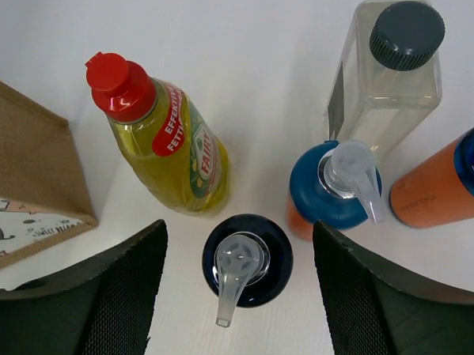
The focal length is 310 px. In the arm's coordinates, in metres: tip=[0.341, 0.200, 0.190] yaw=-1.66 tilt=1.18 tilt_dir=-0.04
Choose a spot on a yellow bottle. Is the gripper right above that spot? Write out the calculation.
Yellow bottle: at (173, 152)
Where the gripper would land: (242, 230)
Gap right in the image ≈ -0.043 m
Gap up in the image ≈ 0.048 m
Image right, in the arm's axes = (cos(yaw), sin(yaw)) = (cos(-1.66), sin(-1.66)) = (-0.089, -0.996)
Image up, in the arm's axes = (-sin(yaw), cos(yaw)) = (0.996, -0.089)
Move = gap right × image right + gap up × image up = -0.043 × (-0.089, -0.996) + 0.048 × (0.996, -0.089) = (0.052, 0.039) m
Target = tip + move = (0.341, 0.200) + (0.052, 0.039) = (0.393, 0.239) m
Length of the move = √(0.052² + 0.039²) = 0.065 m
Lined up (within 0.02 m)? 0.065 ≥ 0.02, so no
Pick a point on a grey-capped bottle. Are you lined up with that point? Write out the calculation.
Grey-capped bottle: at (388, 85)
Where the gripper would land: (242, 230)
Gap right in the image ≈ 0.081 m
Gap up in the image ≈ 0.079 m
Image right, in the arm's axes = (cos(yaw), sin(yaw)) = (cos(-1.66), sin(-1.66)) = (-0.089, -0.996)
Image up, in the arm's axes = (-sin(yaw), cos(yaw)) = (0.996, -0.089)
Move = gap right × image right + gap up × image up = 0.081 × (-0.089, -0.996) + 0.079 × (0.996, -0.089) = (0.071, -0.088) m
Target = tip + move = (0.341, 0.200) + (0.071, -0.088) = (0.412, 0.112) m
Length of the move = √(0.071² + (-0.088)²) = 0.113 m
Lined up (within 0.02 m)? 0.113 ≥ 0.02, so no
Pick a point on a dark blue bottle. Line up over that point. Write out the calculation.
Dark blue bottle: at (335, 179)
Where the gripper would land: (242, 230)
Gap right in the image ≈ 0.048 m
Gap up in the image ≈ 0.023 m
Image right, in the arm's axes = (cos(yaw), sin(yaw)) = (cos(-1.66), sin(-1.66)) = (-0.089, -0.996)
Image up, in the arm's axes = (-sin(yaw), cos(yaw)) = (0.996, -0.089)
Move = gap right × image right + gap up × image up = 0.048 × (-0.089, -0.996) + 0.023 × (0.996, -0.089) = (0.019, -0.050) m
Target = tip + move = (0.341, 0.200) + (0.019, -0.050) = (0.360, 0.150) m
Length of the move = √(0.019² + (-0.050)²) = 0.053 m
Lined up before the move (within 0.02 m)? 0.053 ≥ 0.02, so no
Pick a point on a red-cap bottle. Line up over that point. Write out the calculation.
Red-cap bottle: at (123, 88)
Where the gripper would land: (242, 230)
Gap right in the image ≈ -0.052 m
Gap up in the image ≈ 0.060 m
Image right, in the arm's axes = (cos(yaw), sin(yaw)) = (cos(-1.66), sin(-1.66)) = (-0.089, -0.996)
Image up, in the arm's axes = (-sin(yaw), cos(yaw)) = (0.996, -0.089)
Move = gap right × image right + gap up × image up = -0.052 × (-0.089, -0.996) + 0.060 × (0.996, -0.089) = (0.064, 0.046) m
Target = tip + move = (0.341, 0.200) + (0.064, 0.046) = (0.405, 0.246) m
Length of the move = √(0.064² + 0.046²) = 0.079 m
Lined up before the move (within 0.02 m)? 0.079 ≥ 0.02, so no
